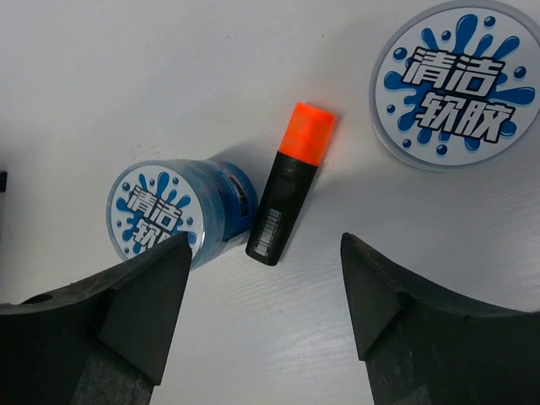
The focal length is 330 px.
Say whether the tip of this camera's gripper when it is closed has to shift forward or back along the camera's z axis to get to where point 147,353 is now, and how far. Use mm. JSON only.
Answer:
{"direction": "back", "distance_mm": 48}

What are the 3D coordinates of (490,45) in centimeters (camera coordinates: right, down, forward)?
(7.7, -5.6, 11.8)

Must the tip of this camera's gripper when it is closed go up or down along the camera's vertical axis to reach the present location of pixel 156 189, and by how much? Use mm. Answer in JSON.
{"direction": "up", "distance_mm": 25}

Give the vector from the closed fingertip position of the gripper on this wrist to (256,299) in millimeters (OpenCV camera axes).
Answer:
(-9, 51, 85)

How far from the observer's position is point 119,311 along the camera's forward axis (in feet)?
0.28

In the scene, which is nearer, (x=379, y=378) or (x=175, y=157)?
(x=379, y=378)

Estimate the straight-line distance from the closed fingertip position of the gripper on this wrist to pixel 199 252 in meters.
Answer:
0.04

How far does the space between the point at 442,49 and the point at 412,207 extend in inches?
3.82

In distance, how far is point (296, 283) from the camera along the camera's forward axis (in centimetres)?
22.4

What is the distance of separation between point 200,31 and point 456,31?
0.556ft

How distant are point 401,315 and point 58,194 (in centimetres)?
30.4

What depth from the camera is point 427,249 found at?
0.20 meters

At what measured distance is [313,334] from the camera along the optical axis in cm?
22.4

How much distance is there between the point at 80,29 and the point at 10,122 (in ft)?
0.37

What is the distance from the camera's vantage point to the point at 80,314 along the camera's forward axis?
6.8cm

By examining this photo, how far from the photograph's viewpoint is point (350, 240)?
0.13 metres

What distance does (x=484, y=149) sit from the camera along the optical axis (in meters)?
0.12

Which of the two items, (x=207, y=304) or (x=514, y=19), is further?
(x=207, y=304)

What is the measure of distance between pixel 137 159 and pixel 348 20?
0.18 metres

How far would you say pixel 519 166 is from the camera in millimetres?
177

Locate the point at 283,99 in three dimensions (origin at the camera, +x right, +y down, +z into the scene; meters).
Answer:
(0.004, -0.065, 0.214)

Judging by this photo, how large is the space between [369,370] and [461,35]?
122 millimetres

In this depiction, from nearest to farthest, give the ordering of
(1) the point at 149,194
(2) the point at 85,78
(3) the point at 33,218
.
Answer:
(1) the point at 149,194 < (2) the point at 85,78 < (3) the point at 33,218

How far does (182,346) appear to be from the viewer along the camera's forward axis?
0.850ft

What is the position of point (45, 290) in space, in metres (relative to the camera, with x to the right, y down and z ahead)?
(-0.213, 0.083, 0.301)

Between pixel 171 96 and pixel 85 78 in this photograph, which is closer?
pixel 171 96

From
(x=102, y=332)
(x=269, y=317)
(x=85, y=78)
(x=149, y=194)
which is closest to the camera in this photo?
(x=102, y=332)
